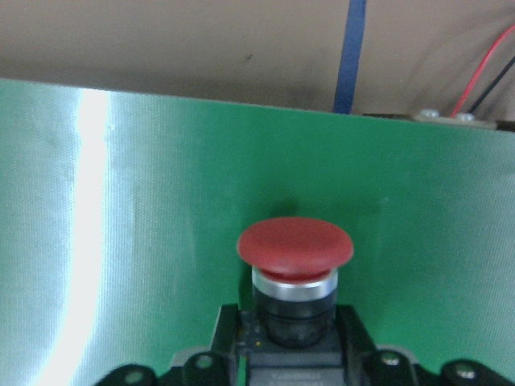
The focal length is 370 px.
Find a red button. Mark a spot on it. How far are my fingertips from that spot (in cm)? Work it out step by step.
Where the fingertips would meet: at (287, 330), depth ≈ 16.0 cm
Red button: at (294, 249), depth ≈ 12.7 cm
Ahead = object depth - fingertip depth = 12.7 - 16.0 = -3.3 cm
Right of the fingertips ≈ 0.0 cm
Down from the fingertips ≈ -4.0 cm
Total distance = √(ahead² + right² + down²) = √((-3.3)² + 0.0² + (-4.0)²) = 5.2 cm
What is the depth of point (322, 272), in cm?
12.6
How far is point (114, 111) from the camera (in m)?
0.14
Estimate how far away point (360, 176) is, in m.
0.15
